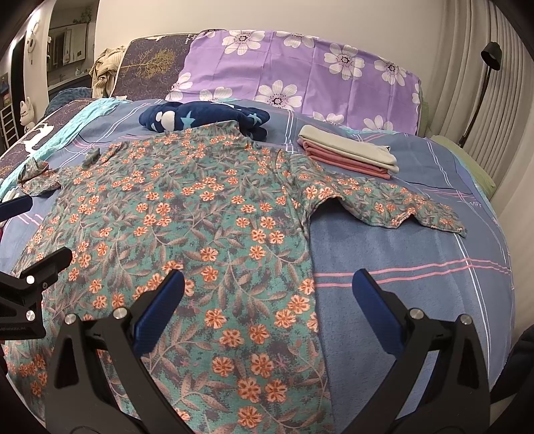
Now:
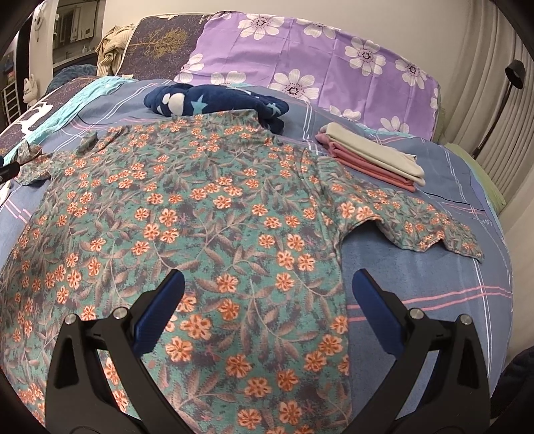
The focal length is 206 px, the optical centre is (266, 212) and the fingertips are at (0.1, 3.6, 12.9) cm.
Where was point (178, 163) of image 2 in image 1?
[171, 168]
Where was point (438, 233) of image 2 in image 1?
[408, 210]
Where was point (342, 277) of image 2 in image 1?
[309, 248]
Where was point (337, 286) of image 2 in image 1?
[303, 255]
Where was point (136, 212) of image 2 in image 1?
[137, 206]
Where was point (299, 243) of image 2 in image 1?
[271, 223]
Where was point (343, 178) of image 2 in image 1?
[312, 169]
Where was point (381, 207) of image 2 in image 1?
[351, 193]
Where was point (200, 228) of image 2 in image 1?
[188, 215]
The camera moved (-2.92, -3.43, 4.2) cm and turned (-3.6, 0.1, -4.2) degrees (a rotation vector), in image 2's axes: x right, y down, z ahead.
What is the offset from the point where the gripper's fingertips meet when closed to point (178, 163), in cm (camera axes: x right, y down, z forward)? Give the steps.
In image 1: (171, 168)
Lens distortion: small
With the camera's turn undone = (171, 168) rotated by (3.6, -0.1, 4.2) degrees = (173, 147)
Parallax in y = 147 − 163 = -16 px
Pixels from centre = 147 − 212 = -65 px
Depth = (focal length × move down − pixels from centre × move ahead) ÷ parallax = (206 × (-3.43) − (-65) × 4.2) ÷ (-16) = (-706.58 − (-273)) ÷ (-16) = -433.58 ÷ (-16) = 27.1 cm
Right of the camera ≈ -12.7 cm
Down from the camera ≈ -7.0 cm
Offset = (right, down, depth) − fingertips = (-12.7, -7.0, 27.1) − (0.1, 3.6, 12.9) = (-12.8, -10.6, 14.2) cm
Between the fingers? no
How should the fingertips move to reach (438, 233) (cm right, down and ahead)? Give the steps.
In image 1: (408, 210)
Lens distortion: too large to triangulate
Estimated depth ≈ 21.7 cm
Right of the camera ≈ 24.6 cm
Down from the camera ≈ 3.1 cm
Offset = (right, down, depth) − fingertips = (24.6, 3.1, 21.7) − (0.1, 3.6, 12.9) = (24.5, -0.5, 8.8) cm
Between the fingers? no
